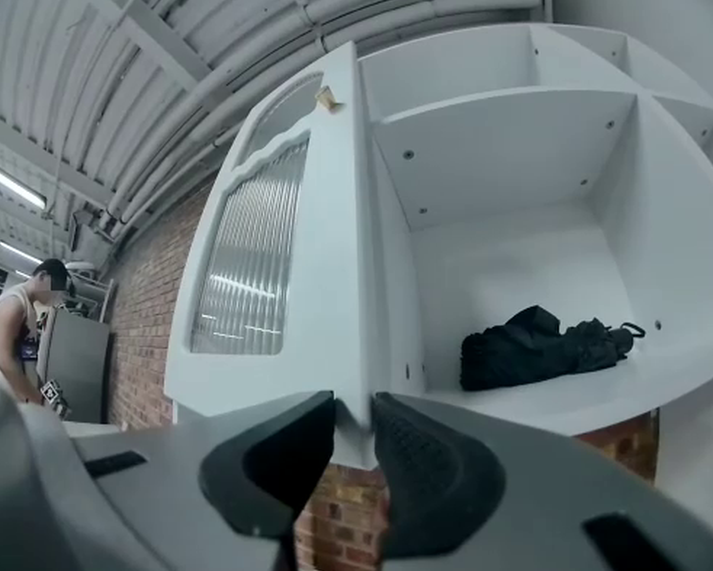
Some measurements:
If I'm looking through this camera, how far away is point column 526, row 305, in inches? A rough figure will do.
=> 12 inches
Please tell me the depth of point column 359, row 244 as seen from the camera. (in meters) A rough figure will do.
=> 0.14 meters
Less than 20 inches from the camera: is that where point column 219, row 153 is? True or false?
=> false
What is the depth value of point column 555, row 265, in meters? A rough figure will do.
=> 0.30 meters
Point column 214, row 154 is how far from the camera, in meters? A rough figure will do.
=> 1.16 meters
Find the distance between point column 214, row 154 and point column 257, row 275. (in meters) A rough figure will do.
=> 1.53 meters
